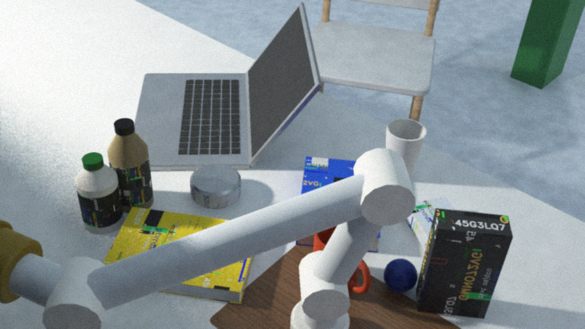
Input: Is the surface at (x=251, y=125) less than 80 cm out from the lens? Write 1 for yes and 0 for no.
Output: 0
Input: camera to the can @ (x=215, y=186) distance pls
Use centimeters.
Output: 104.2 cm
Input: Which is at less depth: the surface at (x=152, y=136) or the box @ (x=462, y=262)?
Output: the box @ (x=462, y=262)
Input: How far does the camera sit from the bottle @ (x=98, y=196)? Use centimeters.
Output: 94.5 cm
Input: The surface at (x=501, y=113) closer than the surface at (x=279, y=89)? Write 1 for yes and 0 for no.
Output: 0
